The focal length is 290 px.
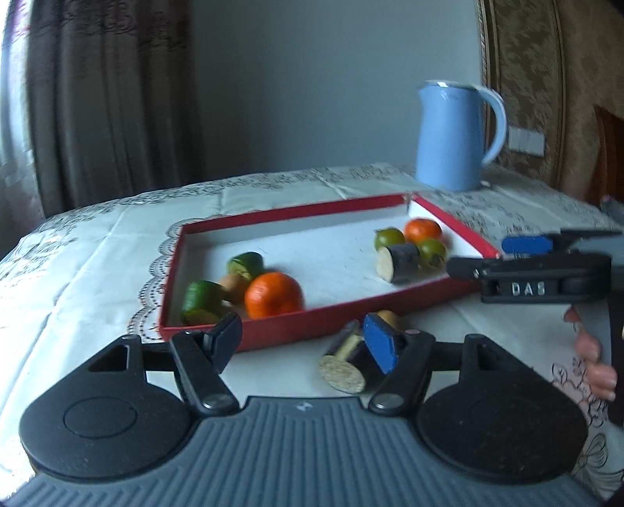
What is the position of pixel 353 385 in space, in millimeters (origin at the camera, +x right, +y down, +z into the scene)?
(30, 82, 160)

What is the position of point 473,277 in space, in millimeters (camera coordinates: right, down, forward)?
(124, 21, 188)

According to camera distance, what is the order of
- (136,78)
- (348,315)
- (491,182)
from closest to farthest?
(348,315), (491,182), (136,78)

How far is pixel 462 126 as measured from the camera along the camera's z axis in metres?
0.489

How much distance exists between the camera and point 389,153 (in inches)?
45.89

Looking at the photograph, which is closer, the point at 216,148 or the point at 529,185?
the point at 529,185

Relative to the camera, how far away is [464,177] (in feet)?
1.731

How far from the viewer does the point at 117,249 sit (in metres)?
0.357

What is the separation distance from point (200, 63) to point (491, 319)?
4.613 feet

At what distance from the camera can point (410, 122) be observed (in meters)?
1.077

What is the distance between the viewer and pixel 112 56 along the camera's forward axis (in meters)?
0.621

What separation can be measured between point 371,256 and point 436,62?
1.076 meters

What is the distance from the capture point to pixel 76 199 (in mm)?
610

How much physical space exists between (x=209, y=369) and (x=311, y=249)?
10.37 inches

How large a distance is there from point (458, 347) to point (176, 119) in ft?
4.378

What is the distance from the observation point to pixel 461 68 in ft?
2.803

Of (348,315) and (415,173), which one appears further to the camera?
(415,173)

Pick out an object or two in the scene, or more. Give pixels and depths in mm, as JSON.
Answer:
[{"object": "small brown fruit", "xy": [233, 286], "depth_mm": 241}]
